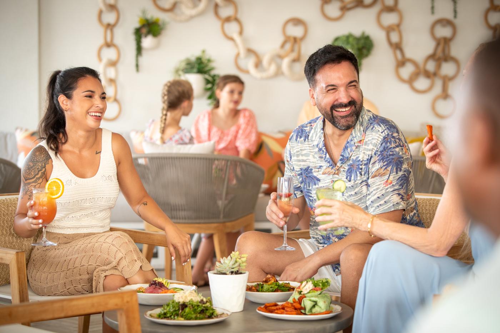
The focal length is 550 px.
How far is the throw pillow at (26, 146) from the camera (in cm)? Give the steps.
Edges: (18, 127), (20, 167)
Actual size ≈ 35.8 cm
Size in the image = √((20 - 18)² + (167 - 127)²) = 40 px
Distance = focal length × actual size / size in the image = 550 × 35.8 / 40 = 492.2 cm
